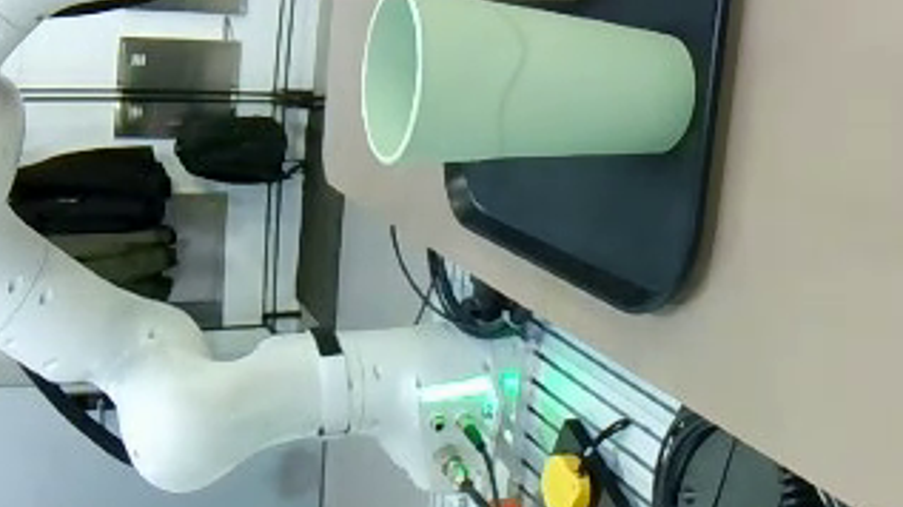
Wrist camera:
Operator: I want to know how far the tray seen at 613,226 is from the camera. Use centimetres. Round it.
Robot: I'd estimate 61 centimetres.
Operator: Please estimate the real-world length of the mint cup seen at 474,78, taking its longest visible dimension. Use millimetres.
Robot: About 173 millimetres, I think.
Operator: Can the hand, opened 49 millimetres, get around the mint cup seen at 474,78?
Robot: no
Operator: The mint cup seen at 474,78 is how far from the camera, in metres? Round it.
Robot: Roughly 0.46 metres from the viewpoint.
